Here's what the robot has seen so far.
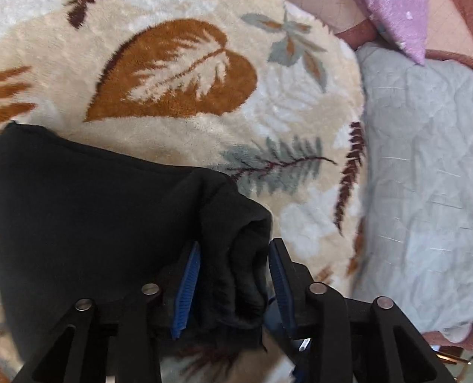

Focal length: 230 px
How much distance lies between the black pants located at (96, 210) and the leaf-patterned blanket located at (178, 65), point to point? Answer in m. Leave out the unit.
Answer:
0.134
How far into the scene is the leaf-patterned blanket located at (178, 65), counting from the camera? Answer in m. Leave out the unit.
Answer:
0.170
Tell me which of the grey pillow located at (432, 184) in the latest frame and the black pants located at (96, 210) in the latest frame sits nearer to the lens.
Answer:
black pants
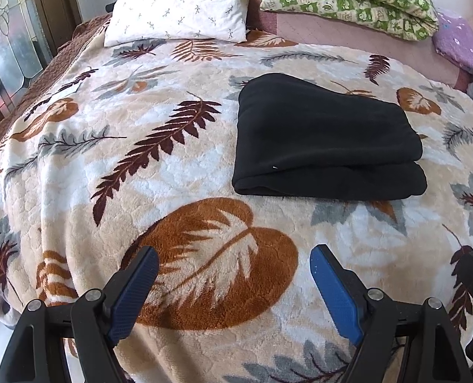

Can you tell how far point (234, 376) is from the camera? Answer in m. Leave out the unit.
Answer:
0.125
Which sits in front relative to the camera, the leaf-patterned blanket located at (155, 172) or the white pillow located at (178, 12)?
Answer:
leaf-patterned blanket
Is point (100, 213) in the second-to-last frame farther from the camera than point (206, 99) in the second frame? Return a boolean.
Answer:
false
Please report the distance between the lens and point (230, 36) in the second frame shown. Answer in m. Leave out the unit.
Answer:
0.452
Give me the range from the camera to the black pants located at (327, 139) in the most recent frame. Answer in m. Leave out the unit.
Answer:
0.203
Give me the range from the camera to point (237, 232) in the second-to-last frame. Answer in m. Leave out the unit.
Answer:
0.127
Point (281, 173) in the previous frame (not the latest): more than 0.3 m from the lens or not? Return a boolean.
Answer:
false
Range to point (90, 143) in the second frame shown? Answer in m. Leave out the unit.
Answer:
0.256
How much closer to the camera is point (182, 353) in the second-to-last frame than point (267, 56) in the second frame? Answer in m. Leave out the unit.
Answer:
0.255
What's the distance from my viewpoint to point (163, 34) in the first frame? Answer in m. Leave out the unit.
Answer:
0.160
